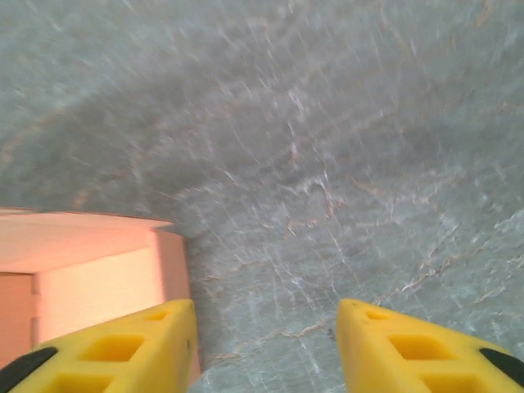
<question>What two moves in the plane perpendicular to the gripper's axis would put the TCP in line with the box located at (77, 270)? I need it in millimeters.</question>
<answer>Left 159 millimeters and down 103 millimeters.</answer>
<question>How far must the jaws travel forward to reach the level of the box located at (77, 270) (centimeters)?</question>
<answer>About 14.4 centimeters.</answer>
